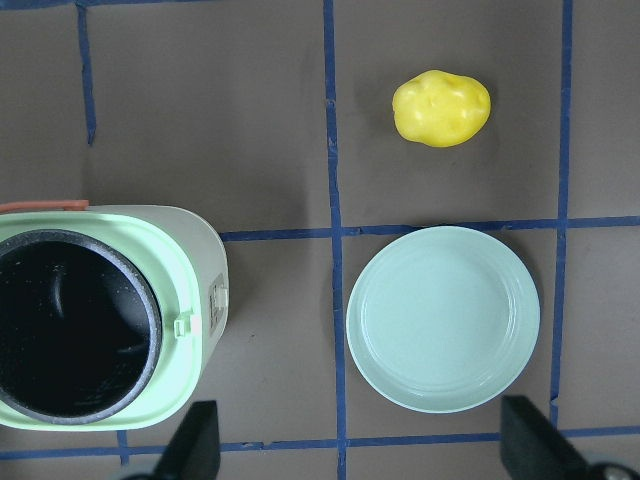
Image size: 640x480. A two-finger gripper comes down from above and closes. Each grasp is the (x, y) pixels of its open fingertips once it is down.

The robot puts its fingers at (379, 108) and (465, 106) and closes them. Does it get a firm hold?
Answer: No

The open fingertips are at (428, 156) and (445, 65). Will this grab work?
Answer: Yes

